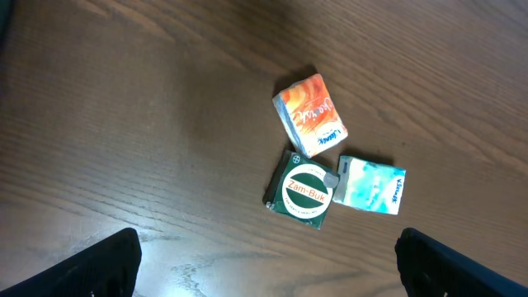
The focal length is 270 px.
Query: Tool tip moves 90 mm along its heading. Still short of the dark green box at (303,185) afterwards?
Result: yes
Query: Exercise: find the lateral displacement from the fingertips to the pale blue tissue pack at (369,190). [mm] Tell me briefly.
Result: Probably 111 mm to the right.
Query: For the dark green box at (303,185), what's the left/right correction for the gripper? [mm] Tell me briefly.
Result: Approximately 38 mm to the right.
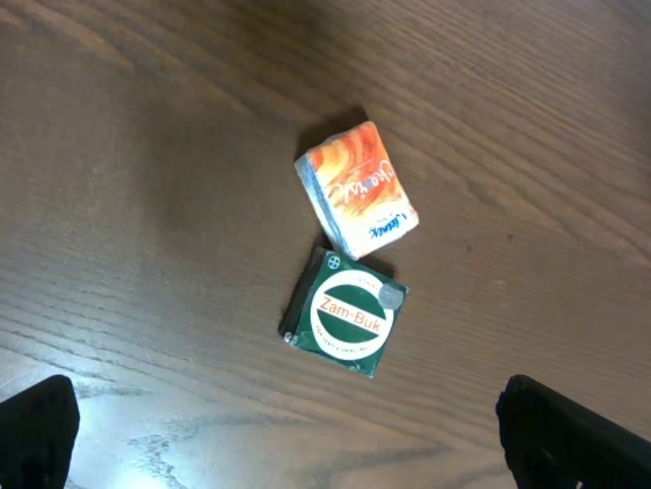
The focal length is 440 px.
Query: Tool tip moves 100 mm along its heading. Still short of the dark green box at (349,299) afterwards?
Result: yes
Query: Exercise: find the lateral displacement from the fingertips to the dark green box at (349,299). [mm] Tell me briefly.
Result: Probably 41 mm to the right.
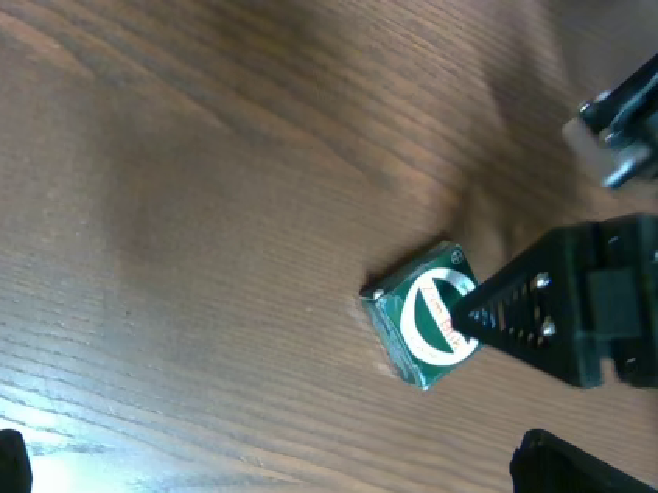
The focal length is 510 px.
Query: Tool tip moves 250 mm along its heading. Still short of the green square packet at (409,300) afterwards?
Result: no
Query: Exercise: find the lateral displacement from the fingertips to the green square packet at (409,300). [mm] Tell me briefly.
Result: Probably 80 mm to the right.
